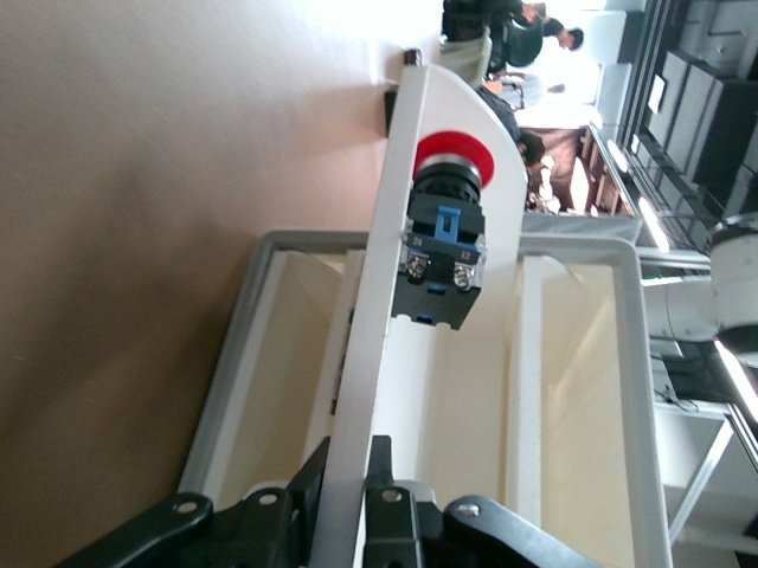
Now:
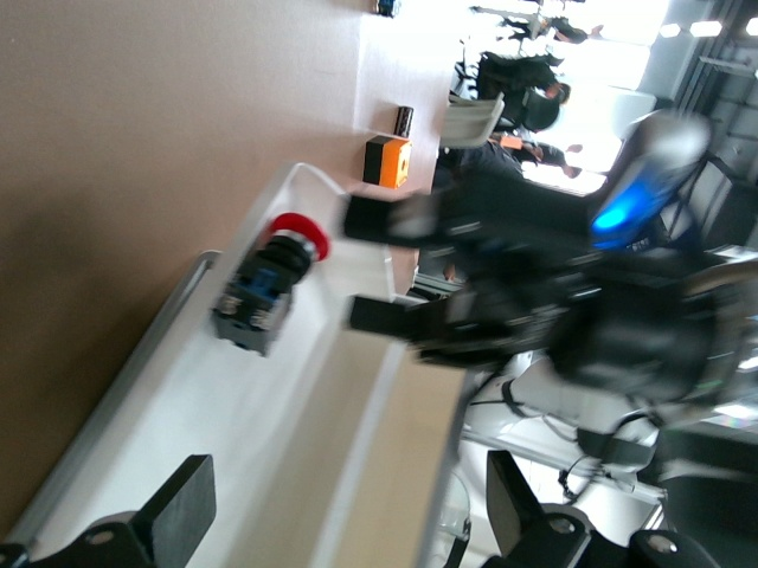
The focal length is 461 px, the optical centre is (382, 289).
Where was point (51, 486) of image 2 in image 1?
hidden
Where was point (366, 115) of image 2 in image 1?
[381, 62]
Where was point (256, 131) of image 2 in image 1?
[291, 82]
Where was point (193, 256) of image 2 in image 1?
[256, 238]
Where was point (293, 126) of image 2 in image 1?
[322, 74]
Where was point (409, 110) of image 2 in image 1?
[416, 52]
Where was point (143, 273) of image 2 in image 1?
[212, 267]
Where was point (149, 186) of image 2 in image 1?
[201, 156]
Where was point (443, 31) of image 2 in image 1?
out of view
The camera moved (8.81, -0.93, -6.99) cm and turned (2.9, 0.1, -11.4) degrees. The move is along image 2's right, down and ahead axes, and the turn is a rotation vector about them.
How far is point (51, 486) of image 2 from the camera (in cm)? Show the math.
Same point in image 1: hidden, so can't triangulate
Estimated depth ≈ 34.3 cm
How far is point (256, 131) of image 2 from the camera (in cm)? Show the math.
Same point in image 1: (291, 82)
Lens distortion: small
Corrected for the turn = (291, 82) rotated by (-2.9, -0.1, 11.4) degrees = (332, 96)
Disparity in x = 332 - 256 = 76 px
Pixels from centre = 332 - 382 = -50 px
Depth = (focal length × move right - pixels from centre × move ahead) / disparity = (461 × 8.81 - (-50) × (-6.99)) / 76 = (4061.41 - 349.5) / 76 = 3711.91 / 76 = 48.8 cm
